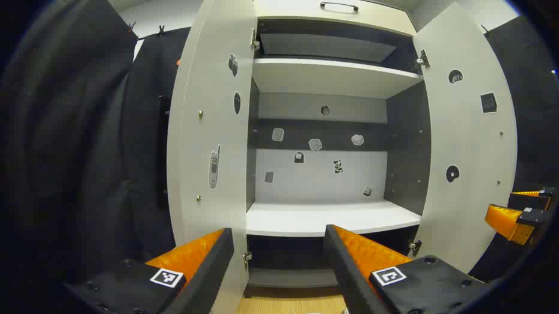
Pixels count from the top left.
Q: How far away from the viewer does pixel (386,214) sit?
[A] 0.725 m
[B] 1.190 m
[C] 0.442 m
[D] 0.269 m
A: C
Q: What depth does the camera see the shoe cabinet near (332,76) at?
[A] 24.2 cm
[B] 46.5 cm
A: B
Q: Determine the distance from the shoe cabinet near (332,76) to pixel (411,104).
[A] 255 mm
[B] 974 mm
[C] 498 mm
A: A
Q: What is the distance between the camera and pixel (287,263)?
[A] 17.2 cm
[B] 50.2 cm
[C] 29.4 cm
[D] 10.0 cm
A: B
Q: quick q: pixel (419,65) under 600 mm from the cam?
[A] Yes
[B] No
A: A
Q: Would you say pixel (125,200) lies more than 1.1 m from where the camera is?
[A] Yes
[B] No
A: B
